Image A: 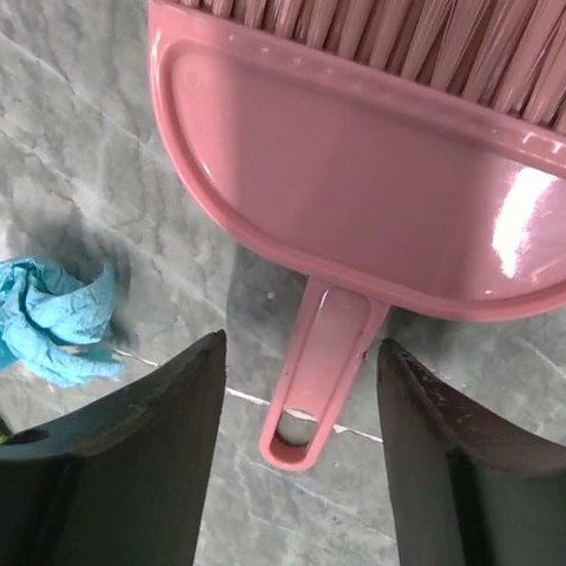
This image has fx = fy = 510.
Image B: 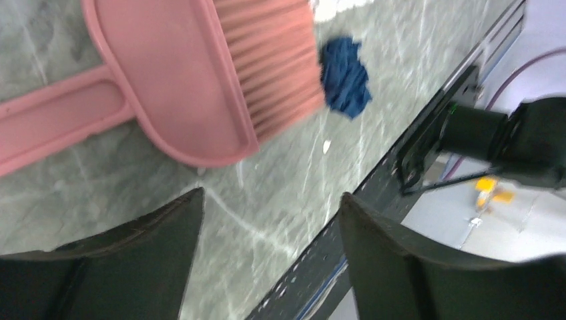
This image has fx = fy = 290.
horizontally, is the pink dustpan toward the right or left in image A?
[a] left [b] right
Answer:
[b]
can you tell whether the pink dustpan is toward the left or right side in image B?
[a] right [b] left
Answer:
[b]
